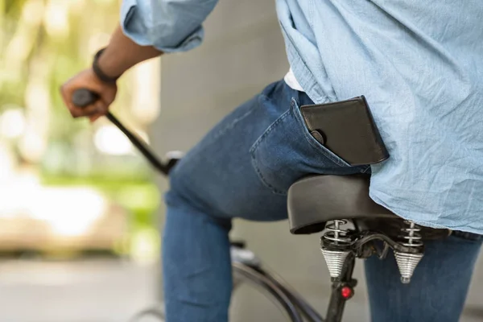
- Taking 5 m as the threshold, is the bicycle handlebar beyond it from the camera?
1. No
2. Yes
- 1
- For this image, determine the depth of pixel (345, 209).
1. 6.2 m
2. 3.0 m
3. 1.5 m
- 3
- Of the black saddle at pixel (342, 205) and the black wristband, which sits deeper in the scene?
1. the black wristband
2. the black saddle
- 1
- the camera and pixel (463, 126) more than 0.8 m apart?
1. No
2. Yes
- 2
- Depth reading at the jeans back pocket?
1. 0.9 m
2. 1.5 m
- 2
- Quick sanity check: the black leather wallet at pixel (346, 130) more than 3.2 m out from the camera?
1. Yes
2. No
- 2
- Pixel (475, 9) is how far from the camera?
1. 2.7 m
2. 1.4 m
3. 5.0 m
4. 0.8 m
- 2
- Camera distance of pixel (398, 59)?
1. 1.4 m
2. 0.4 m
3. 0.8 m
- 1
